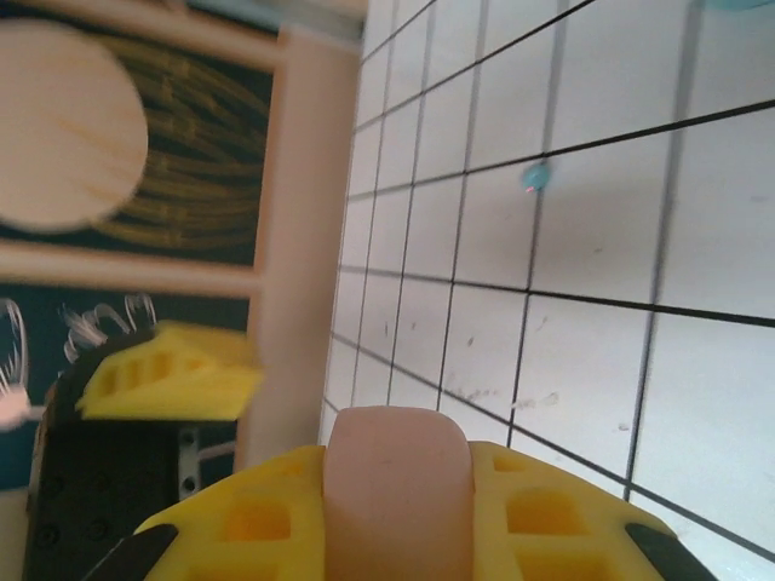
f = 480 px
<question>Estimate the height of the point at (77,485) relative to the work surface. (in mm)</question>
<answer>About 267 millimeters.</answer>
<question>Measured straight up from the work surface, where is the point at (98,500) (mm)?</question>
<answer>About 260 millimeters.</answer>
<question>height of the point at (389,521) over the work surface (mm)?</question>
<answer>About 217 millimeters.</answer>
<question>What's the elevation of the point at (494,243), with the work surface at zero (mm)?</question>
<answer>About 0 millimeters.</answer>
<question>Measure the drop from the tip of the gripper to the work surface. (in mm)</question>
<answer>About 202 millimeters.</answer>
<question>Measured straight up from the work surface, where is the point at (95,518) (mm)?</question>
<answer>About 260 millimeters.</answer>
